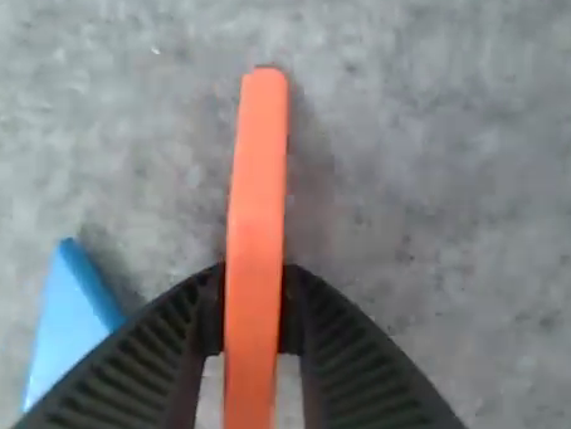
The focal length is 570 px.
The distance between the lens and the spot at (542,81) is 11.7 cm.
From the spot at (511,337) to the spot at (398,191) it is 4.0 cm.
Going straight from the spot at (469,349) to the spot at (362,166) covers 4.6 cm.
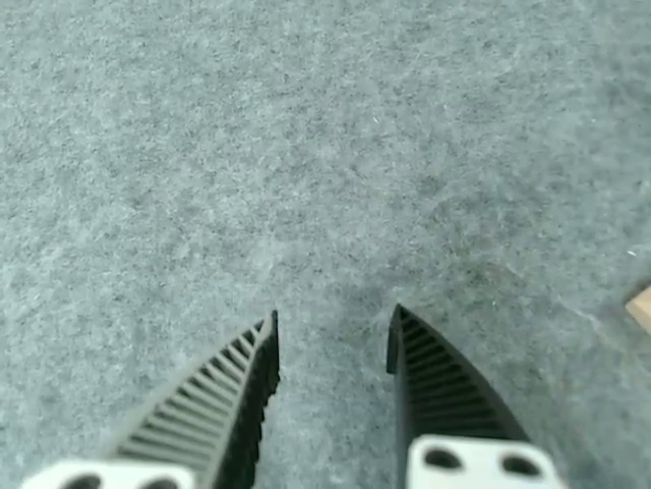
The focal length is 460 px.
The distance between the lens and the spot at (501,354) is 14.7 cm.
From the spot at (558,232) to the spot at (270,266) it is 10.1 cm.
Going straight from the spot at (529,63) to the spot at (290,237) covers 11.8 cm.
